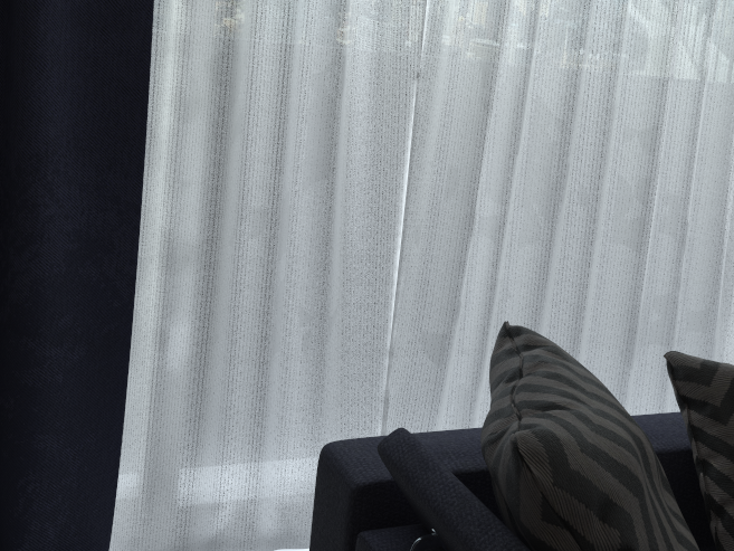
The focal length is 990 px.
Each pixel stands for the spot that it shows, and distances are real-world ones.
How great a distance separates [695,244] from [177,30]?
1468 millimetres

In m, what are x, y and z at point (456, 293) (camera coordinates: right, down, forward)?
(0.21, 0.04, 2.30)

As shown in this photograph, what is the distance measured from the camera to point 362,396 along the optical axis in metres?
2.33

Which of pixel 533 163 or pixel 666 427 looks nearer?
pixel 666 427

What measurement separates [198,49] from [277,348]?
677 millimetres

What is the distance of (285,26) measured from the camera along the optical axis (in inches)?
79.4

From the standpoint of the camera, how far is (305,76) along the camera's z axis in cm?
210

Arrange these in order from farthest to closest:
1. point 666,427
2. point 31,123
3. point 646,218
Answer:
point 646,218 → point 666,427 → point 31,123

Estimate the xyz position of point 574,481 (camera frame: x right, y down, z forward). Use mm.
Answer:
(250, 244, 1212)

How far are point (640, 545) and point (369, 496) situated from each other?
50 centimetres

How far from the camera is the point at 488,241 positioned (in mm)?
2352

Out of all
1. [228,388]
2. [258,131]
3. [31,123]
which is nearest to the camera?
[31,123]

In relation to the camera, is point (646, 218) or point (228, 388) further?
point (646, 218)

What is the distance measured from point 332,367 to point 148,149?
65 cm

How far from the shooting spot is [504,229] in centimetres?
234

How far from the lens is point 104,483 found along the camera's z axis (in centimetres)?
212

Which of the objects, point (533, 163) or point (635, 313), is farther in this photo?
point (635, 313)

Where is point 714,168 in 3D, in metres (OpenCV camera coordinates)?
(0.91, -0.28, 2.54)

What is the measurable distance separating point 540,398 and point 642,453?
0.18 m

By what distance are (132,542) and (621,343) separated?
4.15ft

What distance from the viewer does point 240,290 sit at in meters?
2.18

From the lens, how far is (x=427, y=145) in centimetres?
223

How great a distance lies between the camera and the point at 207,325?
212 centimetres
